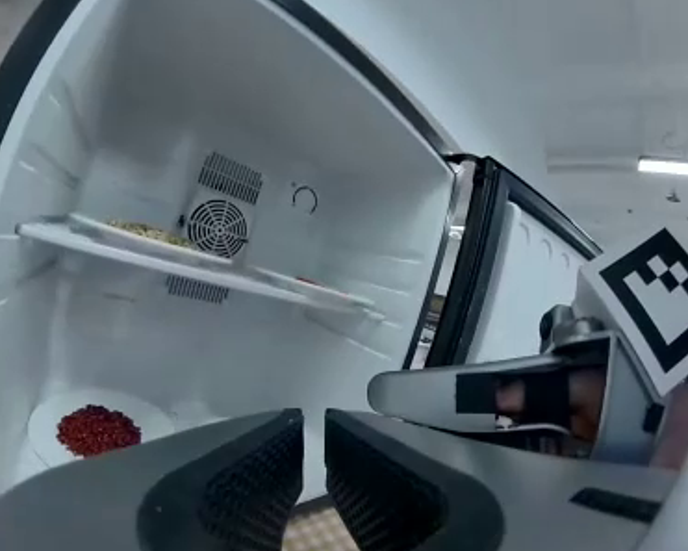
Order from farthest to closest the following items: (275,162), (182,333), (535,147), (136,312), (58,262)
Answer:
(535,147), (275,162), (182,333), (136,312), (58,262)

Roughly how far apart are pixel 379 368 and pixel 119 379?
33.3 centimetres

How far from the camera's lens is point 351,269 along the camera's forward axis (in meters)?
0.41

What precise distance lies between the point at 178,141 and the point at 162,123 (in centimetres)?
3.1

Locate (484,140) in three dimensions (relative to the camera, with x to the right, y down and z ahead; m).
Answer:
(1.208, -1.126, 2.125)

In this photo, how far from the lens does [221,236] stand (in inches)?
13.38

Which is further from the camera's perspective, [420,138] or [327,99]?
[420,138]

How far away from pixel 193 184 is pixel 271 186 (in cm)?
11.5

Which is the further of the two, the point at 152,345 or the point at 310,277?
the point at 310,277

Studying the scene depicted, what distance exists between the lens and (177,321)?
33.0cm

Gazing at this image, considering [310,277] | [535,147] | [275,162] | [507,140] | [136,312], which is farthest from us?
[535,147]

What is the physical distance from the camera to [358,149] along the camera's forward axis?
322 mm

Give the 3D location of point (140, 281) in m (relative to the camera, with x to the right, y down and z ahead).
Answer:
(-0.248, 0.008, 0.290)

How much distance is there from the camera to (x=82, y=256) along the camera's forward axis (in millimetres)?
238

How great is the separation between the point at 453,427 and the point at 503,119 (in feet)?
10.12

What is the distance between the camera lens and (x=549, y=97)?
245.9 cm

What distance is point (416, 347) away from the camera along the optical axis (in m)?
0.33

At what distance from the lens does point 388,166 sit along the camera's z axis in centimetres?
34.4

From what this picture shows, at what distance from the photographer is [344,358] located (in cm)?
37.7

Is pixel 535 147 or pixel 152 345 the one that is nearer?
pixel 152 345

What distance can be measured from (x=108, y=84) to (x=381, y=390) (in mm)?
316

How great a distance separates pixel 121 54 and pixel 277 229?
0.29m

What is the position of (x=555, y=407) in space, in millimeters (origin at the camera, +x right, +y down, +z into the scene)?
(101, 62, 111)
